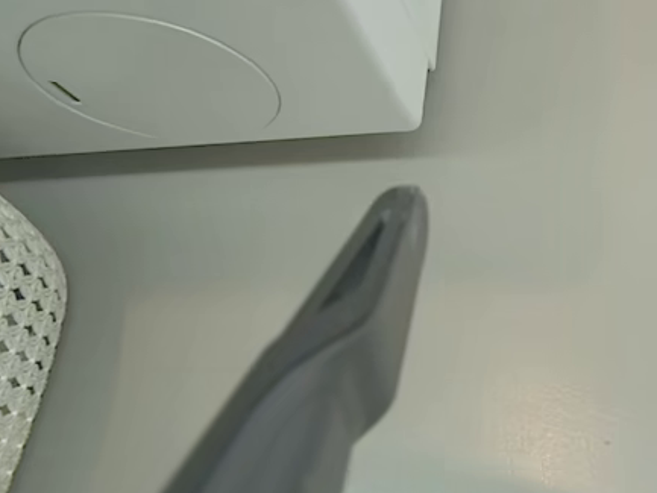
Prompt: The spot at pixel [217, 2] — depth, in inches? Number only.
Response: 12.5

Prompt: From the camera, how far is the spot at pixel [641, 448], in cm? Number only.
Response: 30.6

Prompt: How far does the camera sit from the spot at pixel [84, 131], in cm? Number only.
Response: 43.8

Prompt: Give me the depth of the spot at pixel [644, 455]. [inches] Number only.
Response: 12.0

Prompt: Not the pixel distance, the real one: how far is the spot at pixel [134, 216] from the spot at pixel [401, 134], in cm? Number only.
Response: 15.9

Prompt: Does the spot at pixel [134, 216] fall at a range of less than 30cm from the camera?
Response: No

